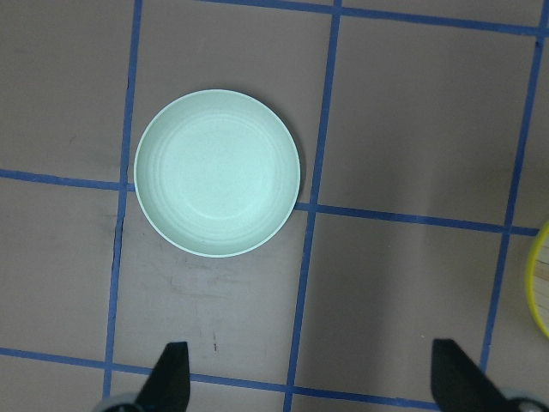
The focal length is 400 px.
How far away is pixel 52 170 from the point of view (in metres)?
0.509

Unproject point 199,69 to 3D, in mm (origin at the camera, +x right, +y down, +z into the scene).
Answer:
(-98, -169, 492)

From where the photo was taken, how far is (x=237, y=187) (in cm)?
49.8

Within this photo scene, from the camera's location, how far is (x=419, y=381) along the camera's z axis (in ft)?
1.688

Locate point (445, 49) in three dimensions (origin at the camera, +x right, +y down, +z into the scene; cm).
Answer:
(20.3, -18.9, 48.0)

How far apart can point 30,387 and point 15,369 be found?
0.105ft

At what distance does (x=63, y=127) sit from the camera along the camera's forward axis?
504 millimetres

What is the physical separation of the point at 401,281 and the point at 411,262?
0.028 metres

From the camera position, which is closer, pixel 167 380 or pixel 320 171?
pixel 167 380

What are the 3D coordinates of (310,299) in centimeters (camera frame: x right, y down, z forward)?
(4.2, 12.2, 51.1)

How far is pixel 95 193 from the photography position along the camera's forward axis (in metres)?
0.510

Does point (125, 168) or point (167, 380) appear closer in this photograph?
point (167, 380)

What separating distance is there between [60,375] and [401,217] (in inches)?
19.61

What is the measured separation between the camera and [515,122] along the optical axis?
0.483 meters

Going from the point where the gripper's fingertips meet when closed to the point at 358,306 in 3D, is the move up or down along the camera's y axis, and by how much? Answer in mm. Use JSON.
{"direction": "down", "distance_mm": 72}

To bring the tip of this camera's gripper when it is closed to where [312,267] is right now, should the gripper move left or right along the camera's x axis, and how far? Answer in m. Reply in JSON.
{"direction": "right", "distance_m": 0.032}

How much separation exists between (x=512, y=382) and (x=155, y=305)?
0.473 metres

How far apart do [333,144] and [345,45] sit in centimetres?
12.0

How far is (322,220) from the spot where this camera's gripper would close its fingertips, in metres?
0.346

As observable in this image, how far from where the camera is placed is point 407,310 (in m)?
0.507

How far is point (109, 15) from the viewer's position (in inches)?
19.31

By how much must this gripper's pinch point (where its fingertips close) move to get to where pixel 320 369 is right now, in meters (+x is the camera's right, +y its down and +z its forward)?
(0.043, 0.156, 0.358)

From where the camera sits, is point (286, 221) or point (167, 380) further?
point (286, 221)

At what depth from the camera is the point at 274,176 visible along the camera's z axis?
49.4 centimetres

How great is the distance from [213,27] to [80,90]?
18.6cm
